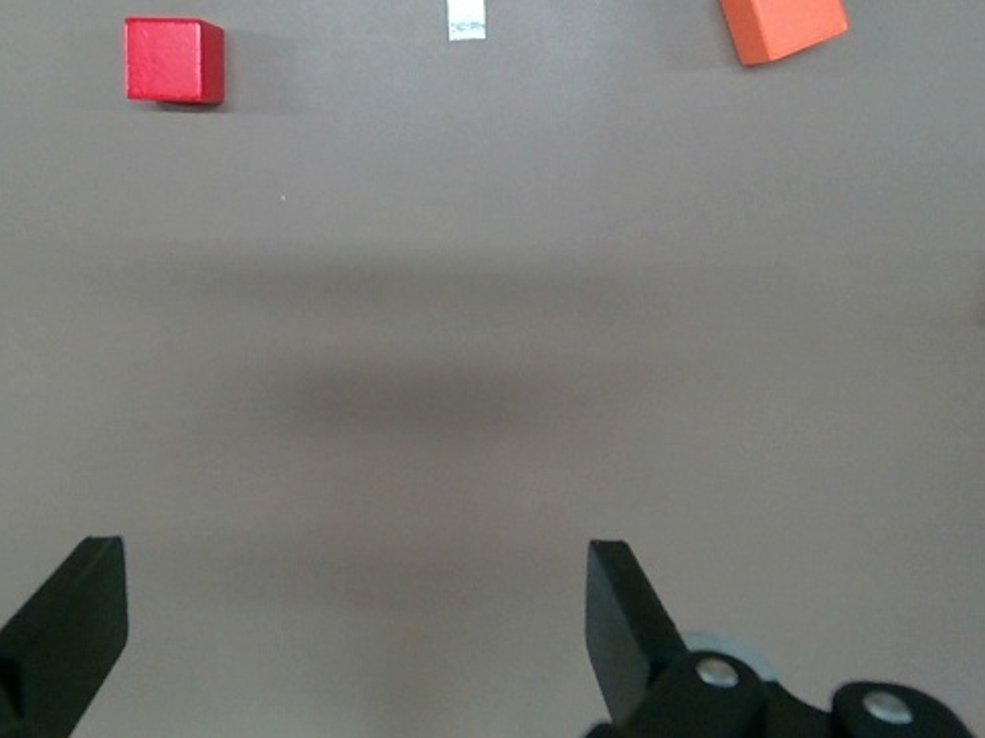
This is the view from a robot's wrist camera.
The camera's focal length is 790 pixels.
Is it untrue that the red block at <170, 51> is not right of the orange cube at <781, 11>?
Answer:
no
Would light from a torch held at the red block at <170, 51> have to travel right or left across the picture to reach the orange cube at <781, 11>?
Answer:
right
